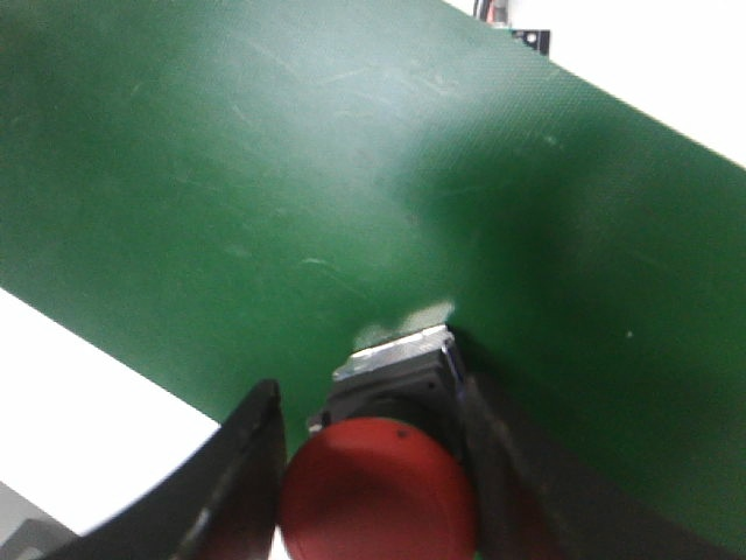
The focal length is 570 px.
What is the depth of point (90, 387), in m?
0.28
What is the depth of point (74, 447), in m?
0.29
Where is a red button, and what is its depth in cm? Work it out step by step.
Position in the image: (374, 490)
Opposite edges: (283, 488), (471, 488)
Size in the image = 471 - 283 = 188 px
Actual size: about 3.2 cm
Distance = focal length * actual size / size in the image = 570 * 3.2 / 188 = 9.7 cm
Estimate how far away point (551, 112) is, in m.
0.16
